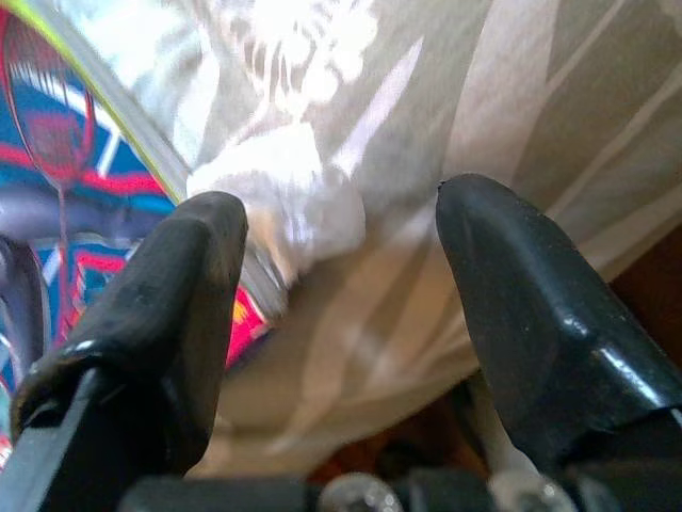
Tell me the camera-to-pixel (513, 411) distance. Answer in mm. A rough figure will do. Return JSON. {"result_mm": 70}
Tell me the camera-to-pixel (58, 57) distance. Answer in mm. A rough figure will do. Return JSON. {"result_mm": 130}
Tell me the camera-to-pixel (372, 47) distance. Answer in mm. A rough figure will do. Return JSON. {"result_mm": 98}
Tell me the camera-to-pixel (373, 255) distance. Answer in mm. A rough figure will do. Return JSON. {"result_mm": 124}
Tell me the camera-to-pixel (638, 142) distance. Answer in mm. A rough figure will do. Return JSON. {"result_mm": 97}
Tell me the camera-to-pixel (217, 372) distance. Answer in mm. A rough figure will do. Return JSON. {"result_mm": 77}
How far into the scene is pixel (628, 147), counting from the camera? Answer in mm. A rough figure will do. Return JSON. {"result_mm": 98}
